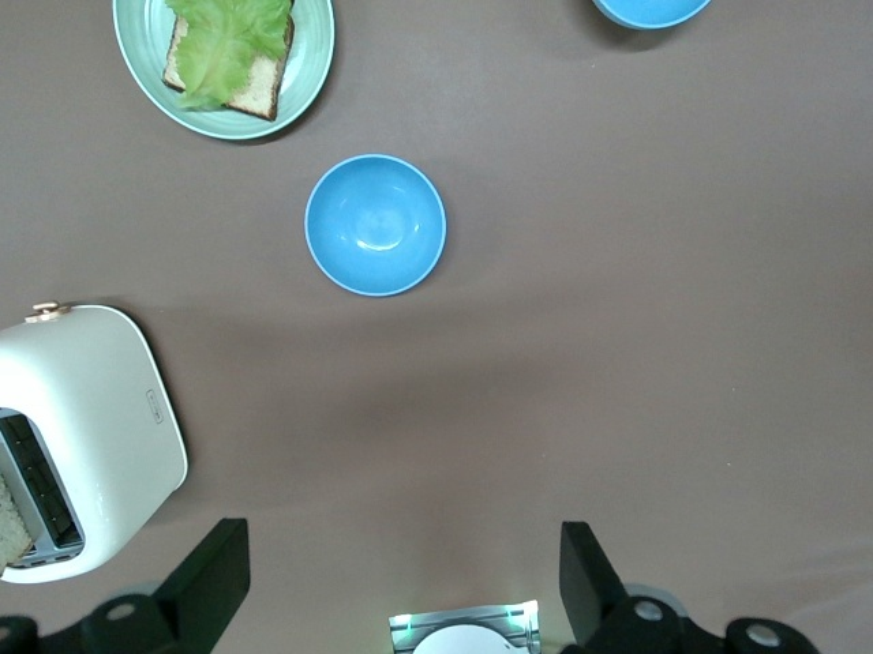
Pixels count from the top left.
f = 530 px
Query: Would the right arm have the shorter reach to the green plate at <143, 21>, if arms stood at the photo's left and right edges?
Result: No
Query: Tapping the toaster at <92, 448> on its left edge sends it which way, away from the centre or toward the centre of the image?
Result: Toward the centre
